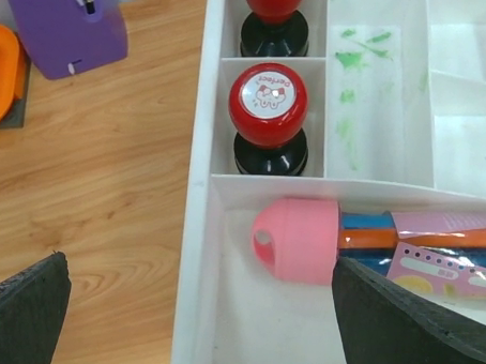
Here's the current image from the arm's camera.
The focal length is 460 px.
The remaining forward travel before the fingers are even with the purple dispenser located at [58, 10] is 37.7 centimeters.
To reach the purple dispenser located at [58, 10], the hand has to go left.
